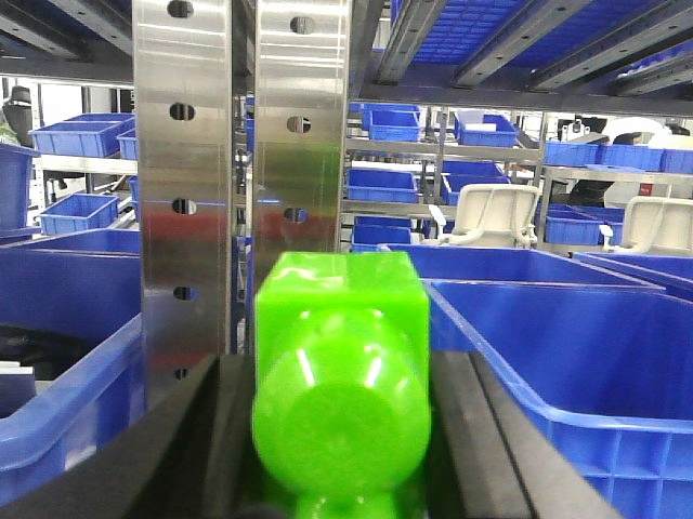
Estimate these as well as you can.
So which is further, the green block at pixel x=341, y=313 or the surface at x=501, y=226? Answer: the surface at x=501, y=226
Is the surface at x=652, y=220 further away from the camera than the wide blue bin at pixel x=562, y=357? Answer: yes
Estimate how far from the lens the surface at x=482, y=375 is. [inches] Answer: 4.1 inches
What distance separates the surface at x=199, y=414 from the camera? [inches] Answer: 3.9 inches
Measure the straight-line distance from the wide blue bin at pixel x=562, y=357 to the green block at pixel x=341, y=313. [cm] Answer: 65.6 centimeters
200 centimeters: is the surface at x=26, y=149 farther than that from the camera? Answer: no
